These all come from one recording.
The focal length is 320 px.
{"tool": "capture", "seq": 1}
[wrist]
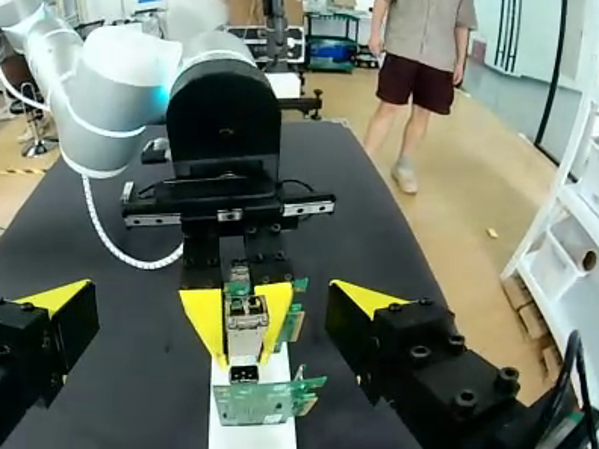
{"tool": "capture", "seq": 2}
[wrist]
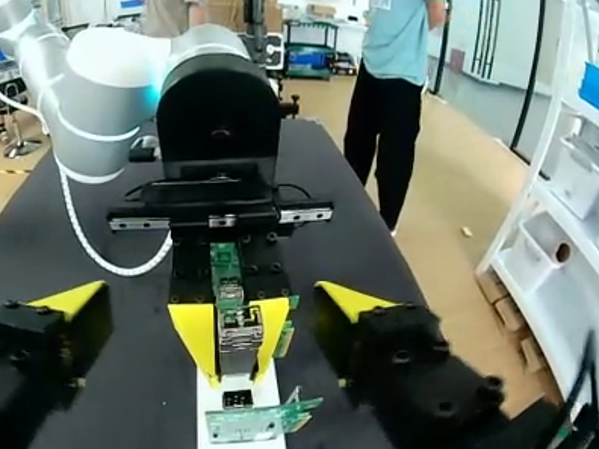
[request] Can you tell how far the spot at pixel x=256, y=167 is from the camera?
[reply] About 0.20 m.
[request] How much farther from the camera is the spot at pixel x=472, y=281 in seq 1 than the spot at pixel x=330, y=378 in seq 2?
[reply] 1.06 m.
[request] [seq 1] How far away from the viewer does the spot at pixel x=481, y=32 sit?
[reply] About 3.10 m.
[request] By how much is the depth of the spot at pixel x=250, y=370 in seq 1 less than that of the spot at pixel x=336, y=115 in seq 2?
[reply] 2.65 m.
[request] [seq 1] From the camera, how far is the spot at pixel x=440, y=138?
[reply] About 2.44 m.
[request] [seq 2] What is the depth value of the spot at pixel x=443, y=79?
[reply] About 3.82 m.
